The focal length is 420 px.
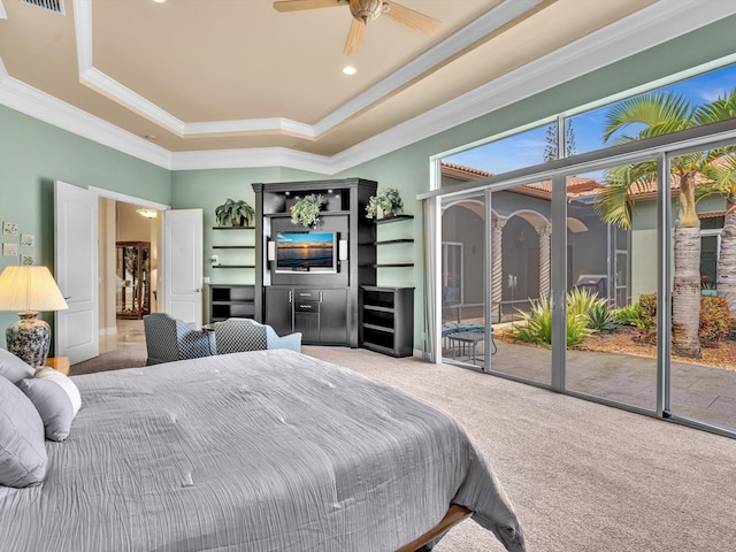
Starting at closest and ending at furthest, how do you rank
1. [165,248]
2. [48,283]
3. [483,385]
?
[48,283]
[483,385]
[165,248]

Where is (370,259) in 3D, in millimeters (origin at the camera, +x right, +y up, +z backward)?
(44, 258, -6488)

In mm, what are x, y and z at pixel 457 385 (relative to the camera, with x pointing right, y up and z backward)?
(909, -1120, -4281)

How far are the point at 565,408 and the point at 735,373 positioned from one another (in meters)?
1.20

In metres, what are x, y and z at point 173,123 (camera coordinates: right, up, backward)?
(-2.67, 2.09, -5.76)

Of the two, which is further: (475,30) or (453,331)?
(453,331)

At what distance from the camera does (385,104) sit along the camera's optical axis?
4875 millimetres

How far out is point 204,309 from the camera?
685 cm

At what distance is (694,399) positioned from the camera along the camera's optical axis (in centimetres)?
325

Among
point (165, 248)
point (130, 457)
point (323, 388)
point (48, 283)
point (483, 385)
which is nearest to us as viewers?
point (130, 457)

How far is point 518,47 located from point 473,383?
319cm

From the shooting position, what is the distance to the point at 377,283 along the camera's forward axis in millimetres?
6480

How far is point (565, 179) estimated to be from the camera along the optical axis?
404 centimetres

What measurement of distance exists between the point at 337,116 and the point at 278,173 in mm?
1701

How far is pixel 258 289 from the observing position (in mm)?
6512

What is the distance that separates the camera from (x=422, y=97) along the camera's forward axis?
4.70 metres

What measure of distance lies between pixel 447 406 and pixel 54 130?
5.25m

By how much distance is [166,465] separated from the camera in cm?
128

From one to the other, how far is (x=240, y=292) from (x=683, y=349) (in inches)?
231

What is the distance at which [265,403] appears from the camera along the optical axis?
1854 mm

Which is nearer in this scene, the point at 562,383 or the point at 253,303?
the point at 562,383

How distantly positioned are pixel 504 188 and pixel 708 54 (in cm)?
196

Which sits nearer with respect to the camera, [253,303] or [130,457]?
[130,457]
